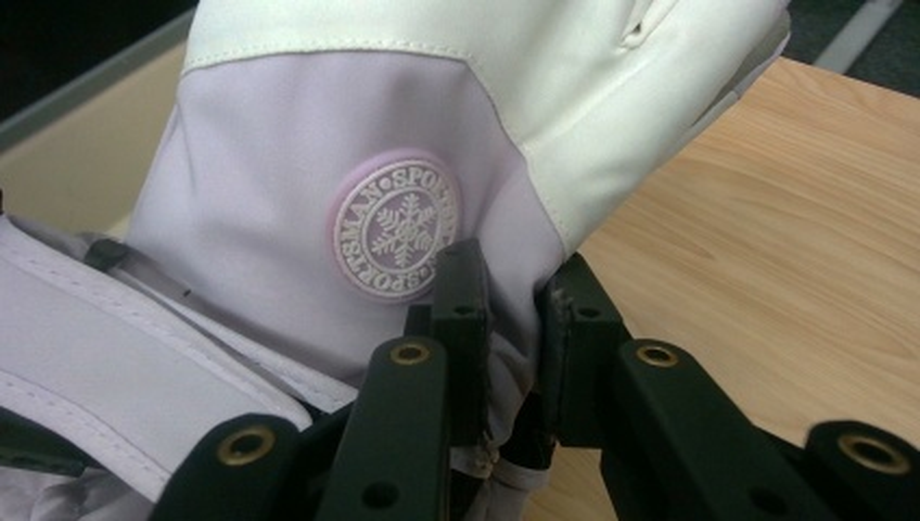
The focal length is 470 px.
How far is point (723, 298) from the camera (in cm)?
25.5
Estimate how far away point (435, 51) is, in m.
0.076
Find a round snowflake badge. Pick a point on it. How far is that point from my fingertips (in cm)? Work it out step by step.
Where the fingertips would meet: at (496, 287), depth ≈ 11.2 cm
Round snowflake badge: at (398, 218), depth ≈ 8.6 cm
Forward = object depth − fingertip depth = 8.6 − 11.2 = -2.6 cm
Right of the fingertips ≈ -2.0 cm
Down from the fingertips ≈ -1.4 cm
Distance = √(forward² + right² + down²) = √((-2.6)² + (-2.0)² + (-1.4)²) = 3.6 cm
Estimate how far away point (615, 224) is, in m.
0.288
